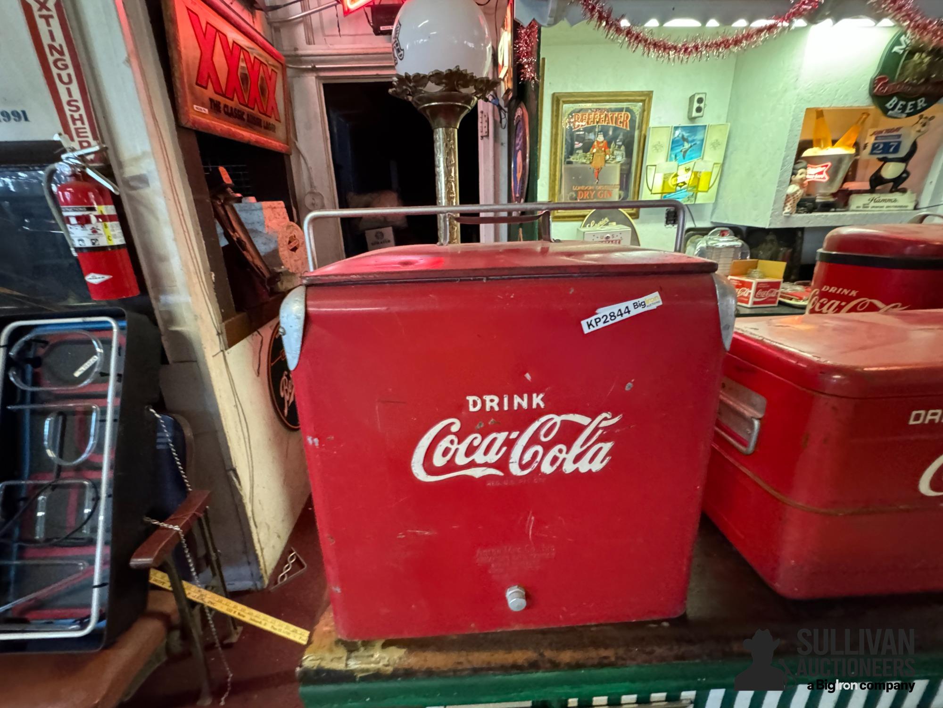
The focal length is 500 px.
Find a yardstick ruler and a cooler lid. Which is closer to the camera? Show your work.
Yardstick ruler: pixel (235, 610), depth: about 96.2 cm
Cooler lid: pixel (503, 263), depth: about 51.3 cm
Comparison: 51.3 < 96.2
Answer: cooler lid
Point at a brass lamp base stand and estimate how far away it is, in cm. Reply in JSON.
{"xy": [444, 126], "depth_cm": 116.1}
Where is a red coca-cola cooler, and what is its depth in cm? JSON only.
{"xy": [508, 430], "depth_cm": 51.5}
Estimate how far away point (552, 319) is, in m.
0.49
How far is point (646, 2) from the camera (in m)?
1.17
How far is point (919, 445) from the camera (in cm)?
54.8
